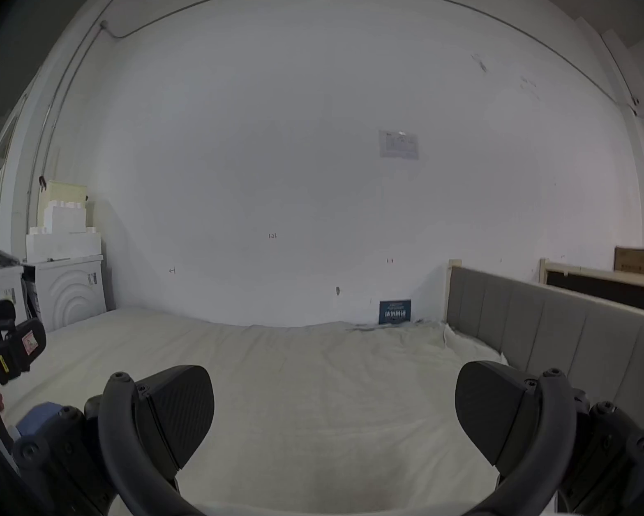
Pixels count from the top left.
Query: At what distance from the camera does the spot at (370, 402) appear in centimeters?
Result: 54.0
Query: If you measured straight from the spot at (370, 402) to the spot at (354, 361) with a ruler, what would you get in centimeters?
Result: 22.7
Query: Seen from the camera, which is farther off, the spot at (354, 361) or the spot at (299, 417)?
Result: spot at (354, 361)
